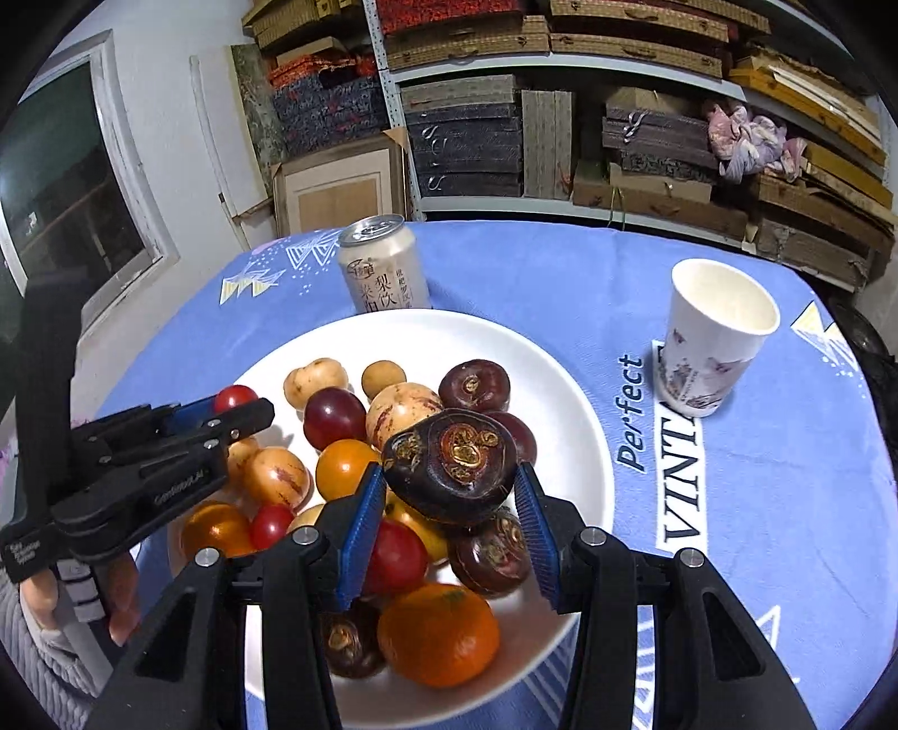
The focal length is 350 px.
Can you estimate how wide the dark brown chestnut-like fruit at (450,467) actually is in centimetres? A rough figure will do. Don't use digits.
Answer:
Four centimetres.
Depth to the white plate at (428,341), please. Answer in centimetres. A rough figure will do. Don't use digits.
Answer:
Twenty-four centimetres.
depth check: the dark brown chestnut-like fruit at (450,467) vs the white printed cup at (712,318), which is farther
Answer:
The white printed cup.
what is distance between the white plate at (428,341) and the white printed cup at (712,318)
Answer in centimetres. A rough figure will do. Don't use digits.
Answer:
Eighteen centimetres.
